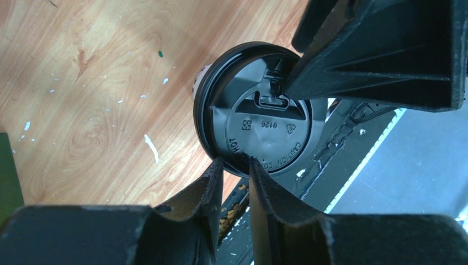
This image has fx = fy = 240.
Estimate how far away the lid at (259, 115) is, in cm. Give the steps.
Physical size: about 8.2 cm
Endpoints: (221, 55), (291, 164)
Size in the image = sqrt((291 - 221)^2 + (164 - 55)^2) = 130 px
Distance = focal length * physical size / size in the image = 240 * 8.2 / 130 = 15.1 cm
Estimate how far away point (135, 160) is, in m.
0.248
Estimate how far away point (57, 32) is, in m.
0.196
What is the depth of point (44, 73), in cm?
20.1
